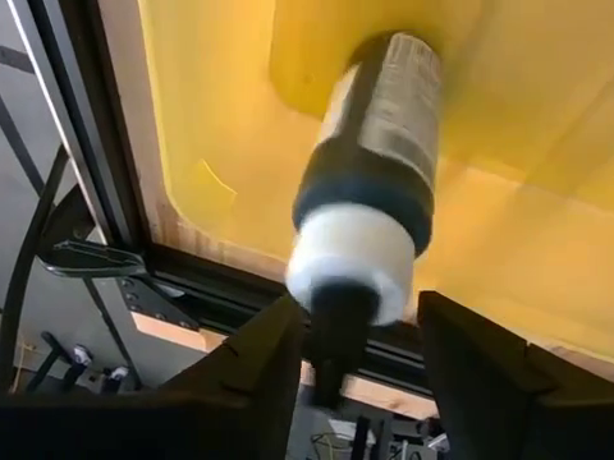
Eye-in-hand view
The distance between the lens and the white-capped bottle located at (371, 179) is 9 centimetres.
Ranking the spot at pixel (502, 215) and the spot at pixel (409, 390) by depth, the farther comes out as the spot at pixel (409, 390).
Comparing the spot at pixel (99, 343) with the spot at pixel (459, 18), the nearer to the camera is the spot at pixel (459, 18).
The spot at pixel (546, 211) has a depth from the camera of 18 centimetres.
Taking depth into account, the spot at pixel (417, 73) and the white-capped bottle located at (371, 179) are 5 centimetres apart.
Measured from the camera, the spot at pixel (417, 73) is 12 centimetres away.
